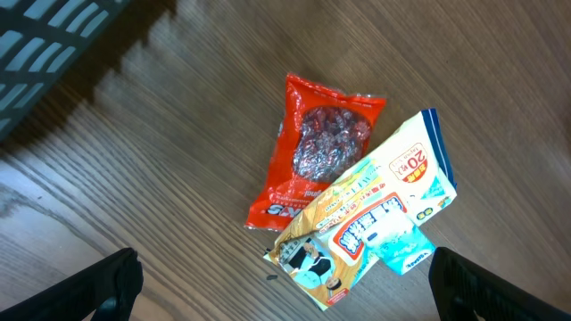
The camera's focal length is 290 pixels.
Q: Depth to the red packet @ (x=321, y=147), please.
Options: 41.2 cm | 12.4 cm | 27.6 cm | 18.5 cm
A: 27.6 cm
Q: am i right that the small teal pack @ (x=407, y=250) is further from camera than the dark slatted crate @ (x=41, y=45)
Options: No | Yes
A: Yes
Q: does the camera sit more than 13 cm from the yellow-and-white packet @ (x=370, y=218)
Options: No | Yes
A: Yes
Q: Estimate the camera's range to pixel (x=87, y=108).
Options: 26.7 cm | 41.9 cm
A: 26.7 cm
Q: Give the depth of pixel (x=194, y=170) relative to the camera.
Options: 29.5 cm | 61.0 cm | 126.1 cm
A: 29.5 cm
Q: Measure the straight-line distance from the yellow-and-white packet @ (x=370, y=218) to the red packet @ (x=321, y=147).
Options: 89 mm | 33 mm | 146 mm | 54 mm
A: 89 mm
